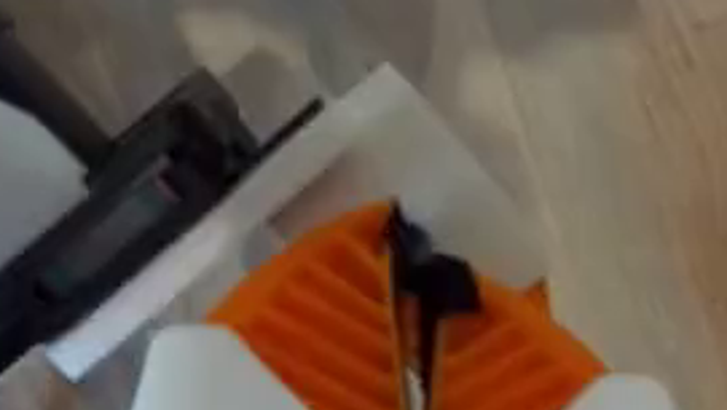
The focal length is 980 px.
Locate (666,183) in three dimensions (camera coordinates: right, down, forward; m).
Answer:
(0.119, -0.008, 0.379)

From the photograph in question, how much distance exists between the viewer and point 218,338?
0.16 m

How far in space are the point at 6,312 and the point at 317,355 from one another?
2.42 inches

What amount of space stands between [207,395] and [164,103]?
6.5 cm

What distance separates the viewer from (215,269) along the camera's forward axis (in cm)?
18.8

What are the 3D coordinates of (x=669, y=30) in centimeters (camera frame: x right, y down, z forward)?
(11.5, -6.6, 36.6)

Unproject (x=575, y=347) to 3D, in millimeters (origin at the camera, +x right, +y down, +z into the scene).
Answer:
(37, 25, 170)

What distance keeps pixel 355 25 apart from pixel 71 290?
204 mm

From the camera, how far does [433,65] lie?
0.37 metres

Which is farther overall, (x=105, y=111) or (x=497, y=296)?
(x=105, y=111)

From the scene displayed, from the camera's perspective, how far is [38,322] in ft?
0.61

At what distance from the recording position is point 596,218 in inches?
15.04

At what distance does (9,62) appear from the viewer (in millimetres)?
192

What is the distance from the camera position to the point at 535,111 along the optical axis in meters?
0.37

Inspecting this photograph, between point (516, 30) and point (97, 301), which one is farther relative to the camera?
point (516, 30)

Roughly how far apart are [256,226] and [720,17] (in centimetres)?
24.8

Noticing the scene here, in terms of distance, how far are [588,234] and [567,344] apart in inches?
8.66

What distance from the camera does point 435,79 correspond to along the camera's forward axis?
0.37 m

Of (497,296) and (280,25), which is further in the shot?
(280,25)

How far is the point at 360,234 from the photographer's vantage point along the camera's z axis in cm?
18.8

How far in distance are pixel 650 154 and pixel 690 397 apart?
10.5 centimetres
